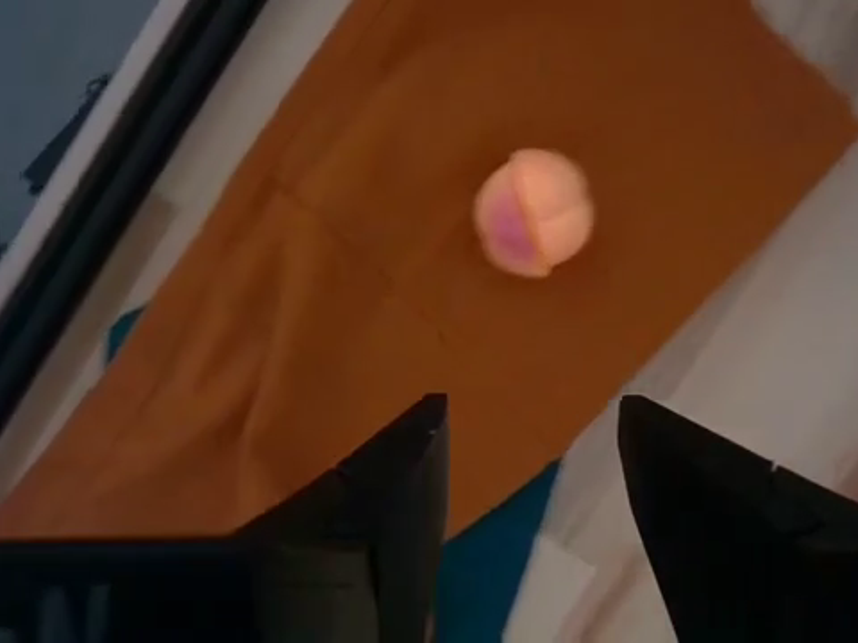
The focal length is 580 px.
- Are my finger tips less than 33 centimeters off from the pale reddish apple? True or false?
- true
